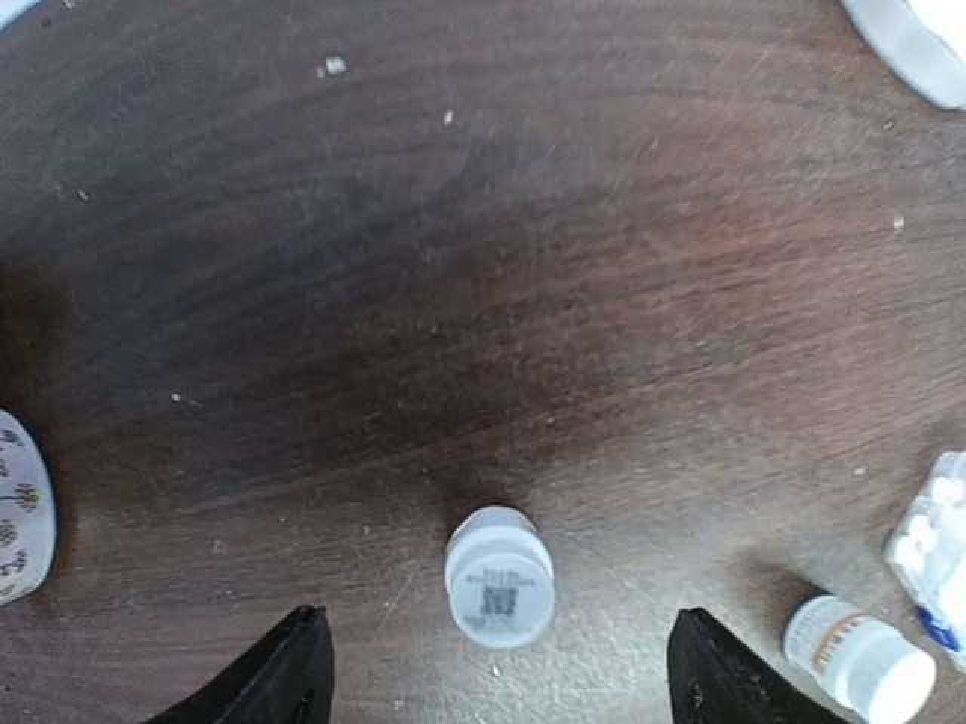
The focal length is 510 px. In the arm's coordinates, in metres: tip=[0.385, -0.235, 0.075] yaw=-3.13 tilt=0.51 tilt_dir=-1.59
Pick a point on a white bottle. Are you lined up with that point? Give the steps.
White bottle: at (861, 659)
Where the gripper would land: (500, 607)
Offset right in the picture ≈ 0.120 m
Offset up in the picture ≈ -0.037 m
Picture right, in the arm's axes = (cos(yaw), sin(yaw)) = (cos(-3.13), sin(-3.13)) = (-1.000, -0.012)
Picture up, in the arm's axes = (-sin(yaw), cos(yaw)) = (0.012, -1.000)
Move = offset right * picture right + offset up * picture up = 0.120 * (-1.000, -0.012) + (-0.037) * (0.012, -1.000) = (-0.120, 0.036) m
New position = tip + move = (0.385, -0.235) + (-0.120, 0.036) = (0.265, -0.199) m
Distance to move = sqrt((-0.120)^2 + 0.036^2) = 0.125 m
Lined up (within 0.02 m)? 0.125 >= 0.02, so no
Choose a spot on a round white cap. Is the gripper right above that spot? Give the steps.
Round white cap: at (894, 677)
Where the gripper would land: (500, 607)
Offset right in the picture ≈ 0.125 m
Offset up in the picture ≈ -0.039 m
Picture right, in the arm's axes = (cos(yaw), sin(yaw)) = (cos(-3.13), sin(-3.13)) = (-1.000, -0.012)
Picture up, in the arm's axes = (-sin(yaw), cos(yaw)) = (0.012, -1.000)
Move = offset right * picture right + offset up * picture up = 0.125 * (-1.000, -0.012) + (-0.039) * (0.012, -1.000) = (-0.125, 0.037) m
New position = tip + move = (0.385, -0.235) + (-0.125, 0.037) = (0.260, -0.198) m
Distance to move = sqrt((-0.125)^2 + 0.037^2) = 0.130 m
Lined up (within 0.02 m)? 0.130 >= 0.02, so no
